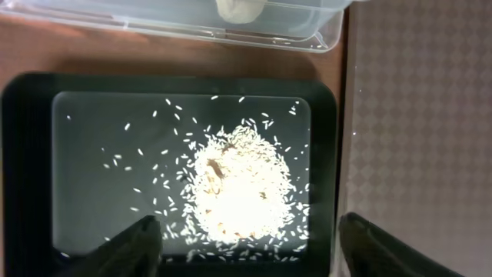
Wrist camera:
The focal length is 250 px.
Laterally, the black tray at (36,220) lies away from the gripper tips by 18.9 cm to the left.
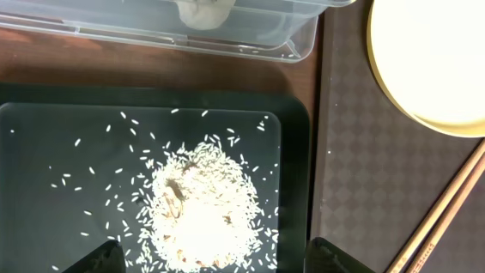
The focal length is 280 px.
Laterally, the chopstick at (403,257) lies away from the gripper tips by 18.1 cm to the right.
